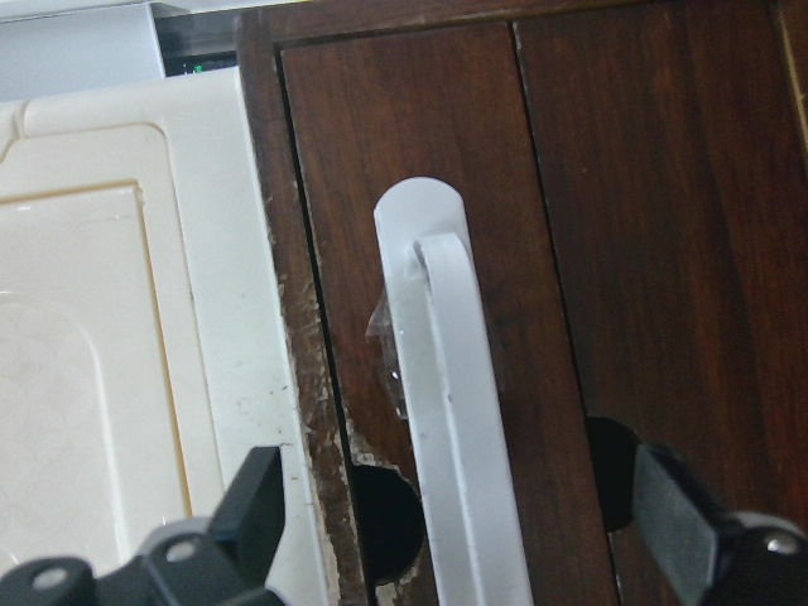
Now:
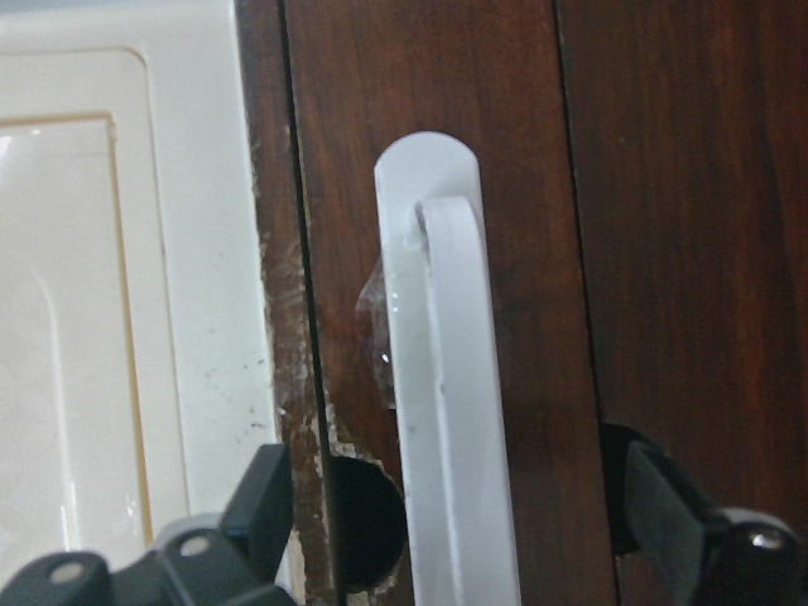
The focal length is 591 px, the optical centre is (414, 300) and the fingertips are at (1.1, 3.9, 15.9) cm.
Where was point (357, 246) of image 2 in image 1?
[364, 280]
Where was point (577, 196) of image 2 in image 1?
[550, 222]
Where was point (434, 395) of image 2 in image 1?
[442, 404]
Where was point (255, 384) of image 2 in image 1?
[281, 408]
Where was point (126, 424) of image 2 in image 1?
[169, 454]
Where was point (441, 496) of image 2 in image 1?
[455, 492]
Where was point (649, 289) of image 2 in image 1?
[618, 297]
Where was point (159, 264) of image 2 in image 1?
[189, 309]
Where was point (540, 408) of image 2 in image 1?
[533, 407]
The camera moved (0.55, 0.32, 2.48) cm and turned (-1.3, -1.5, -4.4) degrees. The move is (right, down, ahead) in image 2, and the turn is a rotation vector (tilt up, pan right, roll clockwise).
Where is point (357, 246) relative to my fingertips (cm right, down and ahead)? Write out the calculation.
Same point in image 1: (364, 280)
Lens distortion: small
With the camera's turn undone = (364, 280) rotated by (1.3, 1.5, 4.4) degrees = (382, 263)
Parallax in x = 382 - 357 = 25 px
Pixels from centre = 382 - 414 = -32 px
Depth = (focal length * move right - pixels from centre * move ahead) / parallax = (591 * 0.55 - (-32) * 2.48) / 25 = (325.05 - (-79.36)) / 25 = 404.41 / 25 = 16.2 cm
Right of the camera = (x - centre x) * depth / focal length = (357 - 414) * 16.2 / 591 = -1.6 cm
Down from the camera = (y - centre y) * depth / focal length = (246 - 300) * 16.2 / 591 = -1.5 cm
Offset = (right, down, depth) - fingertips = (-1.6, -1.5, 16.2) - (1.1, 3.9, 15.9) = (-2.7, -5.4, 0.3) cm
If I closed now, would that point be between the fingertips? no
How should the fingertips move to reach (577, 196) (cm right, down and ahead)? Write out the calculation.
Same point in image 1: (550, 222)
Lens distortion: small
With the camera's turn undone = (550, 222) rotated by (1.3, 1.5, 4.4) degrees = (573, 219)
Parallax in y = 219 - 196 = 23 px
Pixels from centre = 219 - 300 = -81 px
Depth = (focal length * move down - pixels from centre * move ahead) / parallax = (591 * 0.32 - (-81) * 2.48) / 23 = (189.12 - (-200.88)) / 23 = 390 / 23 = 17.0 cm
Right of the camera = (x - centre x) * depth / focal length = (577 - 414) * 17.0 / 591 = 4.7 cm
Down from the camera = (y - centre y) * depth / focal length = (196 - 300) * 17.0 / 591 = -3.0 cm
Offset = (right, down, depth) - fingertips = (4.7, -3.0, 17.0) - (1.1, 3.9, 15.9) = (3.6, -6.9, 1.1) cm
If I closed now, would that point be between the fingertips? no
